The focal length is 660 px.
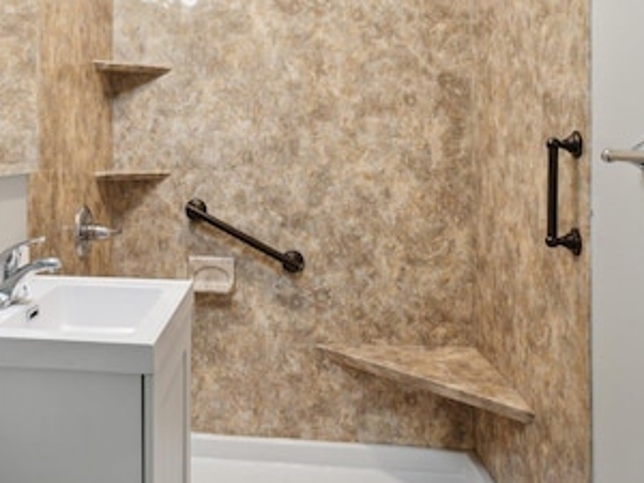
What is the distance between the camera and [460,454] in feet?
8.82

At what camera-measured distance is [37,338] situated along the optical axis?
1062mm

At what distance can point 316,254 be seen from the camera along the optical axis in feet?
8.58

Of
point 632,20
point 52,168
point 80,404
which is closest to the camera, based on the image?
point 80,404

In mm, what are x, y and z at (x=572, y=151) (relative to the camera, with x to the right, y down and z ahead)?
(592, -227, 1753)

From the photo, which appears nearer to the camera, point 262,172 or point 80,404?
point 80,404

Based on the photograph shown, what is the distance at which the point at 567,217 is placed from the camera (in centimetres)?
183

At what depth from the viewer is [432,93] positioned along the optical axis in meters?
2.58

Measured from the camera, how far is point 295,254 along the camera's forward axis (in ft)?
8.49

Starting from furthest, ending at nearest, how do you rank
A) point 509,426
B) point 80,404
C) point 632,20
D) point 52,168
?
point 509,426, point 52,168, point 632,20, point 80,404

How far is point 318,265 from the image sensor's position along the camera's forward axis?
2620 mm

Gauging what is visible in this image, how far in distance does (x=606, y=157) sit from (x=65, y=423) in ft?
3.77

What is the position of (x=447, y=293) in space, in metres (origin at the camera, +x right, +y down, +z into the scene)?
(0.45, 0.19, 2.64)

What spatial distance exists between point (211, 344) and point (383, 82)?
122 cm

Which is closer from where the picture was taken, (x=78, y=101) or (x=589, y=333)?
(x=589, y=333)

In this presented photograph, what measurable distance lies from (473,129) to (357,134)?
413 mm

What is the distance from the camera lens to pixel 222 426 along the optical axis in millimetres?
2663

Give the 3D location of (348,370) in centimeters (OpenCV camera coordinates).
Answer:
(8, 49, 266)

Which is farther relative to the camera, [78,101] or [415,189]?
[415,189]

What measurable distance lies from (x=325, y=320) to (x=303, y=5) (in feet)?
4.00

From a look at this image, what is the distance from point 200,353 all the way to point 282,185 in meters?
0.75

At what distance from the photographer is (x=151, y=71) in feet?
8.03

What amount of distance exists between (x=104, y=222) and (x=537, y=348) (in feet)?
4.87
